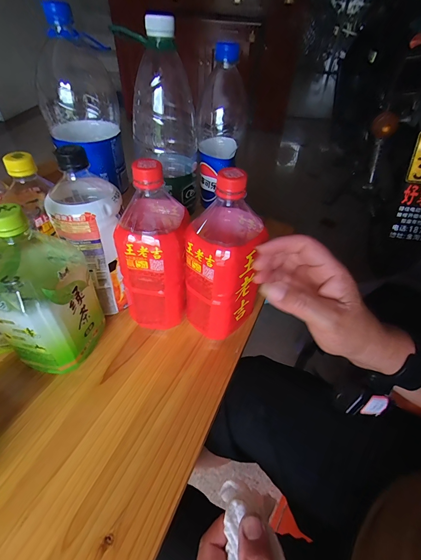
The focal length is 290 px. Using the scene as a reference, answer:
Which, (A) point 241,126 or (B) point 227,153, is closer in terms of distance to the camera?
(B) point 227,153

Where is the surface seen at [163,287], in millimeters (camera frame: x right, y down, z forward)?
(-56, 9, 348)

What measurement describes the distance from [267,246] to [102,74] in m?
0.35

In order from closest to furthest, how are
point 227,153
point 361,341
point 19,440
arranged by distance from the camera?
point 361,341
point 19,440
point 227,153

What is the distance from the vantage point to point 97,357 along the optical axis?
1.270 ft

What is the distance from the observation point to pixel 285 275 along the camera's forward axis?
297 millimetres

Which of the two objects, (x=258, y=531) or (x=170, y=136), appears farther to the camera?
(x=170, y=136)

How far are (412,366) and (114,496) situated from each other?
30.3 centimetres

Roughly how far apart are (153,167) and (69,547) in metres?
0.35

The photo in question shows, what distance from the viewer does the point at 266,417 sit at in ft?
1.39

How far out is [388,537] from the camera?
288mm

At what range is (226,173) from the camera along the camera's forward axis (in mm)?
284

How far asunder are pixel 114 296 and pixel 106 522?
0.24 m

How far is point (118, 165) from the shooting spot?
0.45 m

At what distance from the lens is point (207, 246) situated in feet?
1.00

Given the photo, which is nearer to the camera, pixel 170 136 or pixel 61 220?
pixel 61 220

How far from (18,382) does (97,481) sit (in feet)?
0.78

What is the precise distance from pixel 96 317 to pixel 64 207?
136mm

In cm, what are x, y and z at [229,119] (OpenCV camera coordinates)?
(14.0, -118.0, 216.4)

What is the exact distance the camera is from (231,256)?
0.984ft

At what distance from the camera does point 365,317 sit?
0.801 feet

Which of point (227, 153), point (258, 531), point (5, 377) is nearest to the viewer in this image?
point (258, 531)

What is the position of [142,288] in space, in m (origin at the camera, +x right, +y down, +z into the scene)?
(-0.082, 0.011, 0.354)
